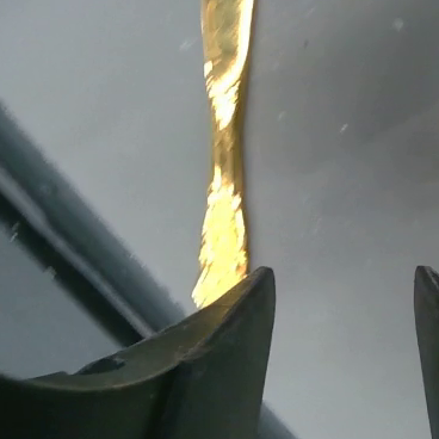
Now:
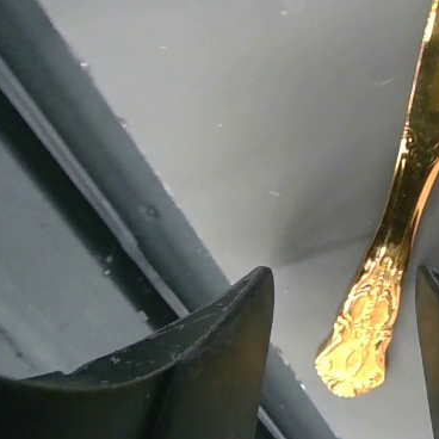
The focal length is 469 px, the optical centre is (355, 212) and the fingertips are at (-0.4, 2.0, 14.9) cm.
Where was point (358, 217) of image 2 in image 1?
[196, 156]
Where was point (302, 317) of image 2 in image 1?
[172, 254]
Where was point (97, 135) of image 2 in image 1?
out of view
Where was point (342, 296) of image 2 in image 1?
[201, 231]
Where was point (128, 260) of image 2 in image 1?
[34, 231]
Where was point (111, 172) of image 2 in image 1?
[8, 153]
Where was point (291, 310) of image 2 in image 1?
[163, 249]
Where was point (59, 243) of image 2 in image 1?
out of view
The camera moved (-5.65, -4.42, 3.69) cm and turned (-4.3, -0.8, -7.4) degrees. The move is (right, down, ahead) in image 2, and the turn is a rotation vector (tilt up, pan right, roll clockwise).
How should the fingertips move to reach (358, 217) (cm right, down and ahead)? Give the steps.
Match in image 1: (196, 156)
Lens distortion: small
Without the rotation = (196, 156) rotated by (4.3, 0.8, 7.4) degrees = (212, 100)
Disparity in x = 212 - 358 = -146 px
Pixels from centre = 212 - 355 = -143 px
Depth = (focal length * move right - pixels from centre * move ahead) / disparity = (469 * (-5.65) - (-143) * 3.69) / (-146) = (-2649.85 - (-527.67)) / (-146) = -2122.18 / (-146) = 14.5 cm
Right of the camera = (x - centre x) * depth / focal length = (358 - 355) * 14.5 / 469 = 0.1 cm
Down from the camera = (y - centre y) * depth / focal length = (217 - 212) * 14.5 / 469 = 0.2 cm
From the fingertips = (right, down, depth) - fingertips = (0.1, 0.2, 14.5) - (-0.4, 2.0, 14.9) = (0.5, -1.8, -0.4) cm
Between the fingers? maybe
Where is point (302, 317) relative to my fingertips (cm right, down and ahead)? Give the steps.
Match in image 1: (172, 254)
Lens distortion: small
Without the rotation = (172, 254) rotated by (4.3, 0.8, 7.4) degrees = (178, 195)
Disparity in x = 178 - 302 = -124 px
Pixels from centre = 178 - 355 = -177 px
Depth = (focal length * move right - pixels from centre * move ahead) / disparity = (469 * (-5.65) - (-177) * 3.69) / (-124) = (-2649.85 - (-653.13)) / (-124) = -1996.72 / (-124) = 16.1 cm
Right of the camera = (x - centre x) * depth / focal length = (302 - 355) * 16.1 / 469 = -1.8 cm
Down from the camera = (y - centre y) * depth / focal length = (317 - 212) * 16.1 / 469 = 3.6 cm
From the fingertips = (right, down, depth) - fingertips = (-1.8, 3.6, 16.1) - (-0.4, 2.0, 14.9) = (-1.4, 1.6, 1.2) cm
Between the fingers? no
